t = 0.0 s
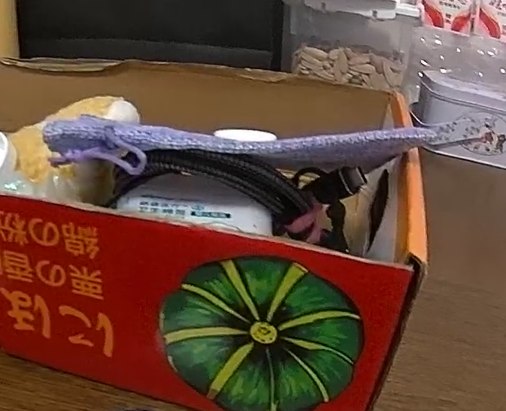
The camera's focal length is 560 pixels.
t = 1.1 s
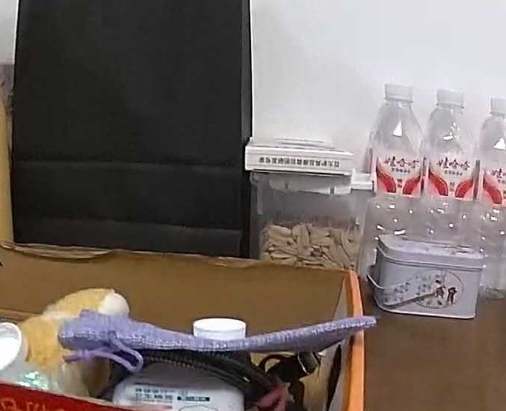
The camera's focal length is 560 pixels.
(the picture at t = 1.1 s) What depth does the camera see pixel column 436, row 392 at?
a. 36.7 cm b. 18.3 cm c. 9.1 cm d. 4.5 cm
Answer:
a. 36.7 cm
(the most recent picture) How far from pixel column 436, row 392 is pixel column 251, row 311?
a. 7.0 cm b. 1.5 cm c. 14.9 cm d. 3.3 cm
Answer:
c. 14.9 cm
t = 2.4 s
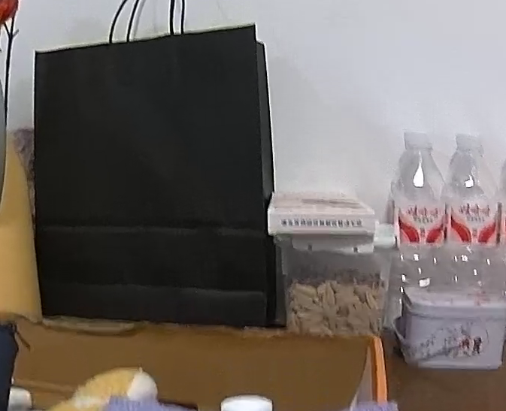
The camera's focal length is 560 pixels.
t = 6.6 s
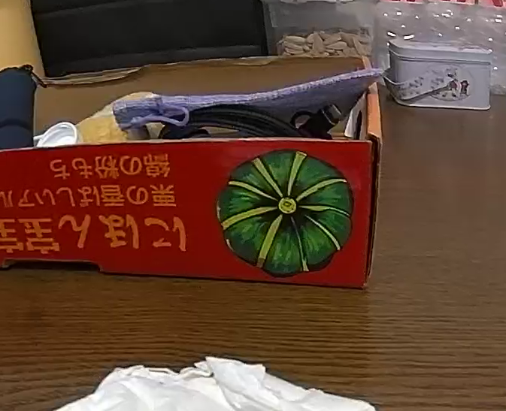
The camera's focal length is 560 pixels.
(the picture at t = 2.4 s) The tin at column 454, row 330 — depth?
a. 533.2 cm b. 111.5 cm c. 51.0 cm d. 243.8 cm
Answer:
c. 51.0 cm
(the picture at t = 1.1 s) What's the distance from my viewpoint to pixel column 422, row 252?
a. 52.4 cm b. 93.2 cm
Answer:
a. 52.4 cm
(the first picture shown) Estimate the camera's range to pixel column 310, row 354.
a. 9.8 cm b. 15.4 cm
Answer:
b. 15.4 cm
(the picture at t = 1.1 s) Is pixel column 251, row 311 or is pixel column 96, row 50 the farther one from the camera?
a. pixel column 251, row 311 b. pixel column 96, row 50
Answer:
b. pixel column 96, row 50
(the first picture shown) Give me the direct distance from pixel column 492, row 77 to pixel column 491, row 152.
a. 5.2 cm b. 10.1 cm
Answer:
b. 10.1 cm
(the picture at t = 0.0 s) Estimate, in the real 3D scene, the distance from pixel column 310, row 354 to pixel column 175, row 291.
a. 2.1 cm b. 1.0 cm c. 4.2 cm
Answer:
c. 4.2 cm
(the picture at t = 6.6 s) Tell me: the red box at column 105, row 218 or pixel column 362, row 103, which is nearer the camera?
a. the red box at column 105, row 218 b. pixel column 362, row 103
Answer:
a. the red box at column 105, row 218
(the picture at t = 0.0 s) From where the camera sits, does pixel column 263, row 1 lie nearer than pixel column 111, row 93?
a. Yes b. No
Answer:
b. No
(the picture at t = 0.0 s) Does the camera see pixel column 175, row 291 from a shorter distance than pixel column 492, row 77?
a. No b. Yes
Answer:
b. Yes
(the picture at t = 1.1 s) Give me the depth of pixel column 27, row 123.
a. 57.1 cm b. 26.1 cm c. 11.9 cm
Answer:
a. 57.1 cm
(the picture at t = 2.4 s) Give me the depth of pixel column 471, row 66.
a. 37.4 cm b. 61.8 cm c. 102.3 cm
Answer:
b. 61.8 cm
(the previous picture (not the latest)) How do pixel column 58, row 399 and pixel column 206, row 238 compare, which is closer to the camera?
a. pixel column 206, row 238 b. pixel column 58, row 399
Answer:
b. pixel column 58, row 399
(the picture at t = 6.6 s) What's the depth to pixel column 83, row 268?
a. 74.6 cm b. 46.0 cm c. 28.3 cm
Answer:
c. 28.3 cm
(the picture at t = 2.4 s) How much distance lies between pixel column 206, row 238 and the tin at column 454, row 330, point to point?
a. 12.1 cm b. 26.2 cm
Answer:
b. 26.2 cm
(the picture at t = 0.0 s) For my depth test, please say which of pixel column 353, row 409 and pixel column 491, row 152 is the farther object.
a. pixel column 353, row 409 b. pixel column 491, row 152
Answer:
b. pixel column 491, row 152
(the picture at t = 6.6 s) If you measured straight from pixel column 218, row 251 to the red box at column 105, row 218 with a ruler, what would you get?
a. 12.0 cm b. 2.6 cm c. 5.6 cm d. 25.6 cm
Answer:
c. 5.6 cm
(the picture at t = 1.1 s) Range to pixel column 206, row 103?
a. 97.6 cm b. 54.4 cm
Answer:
b. 54.4 cm
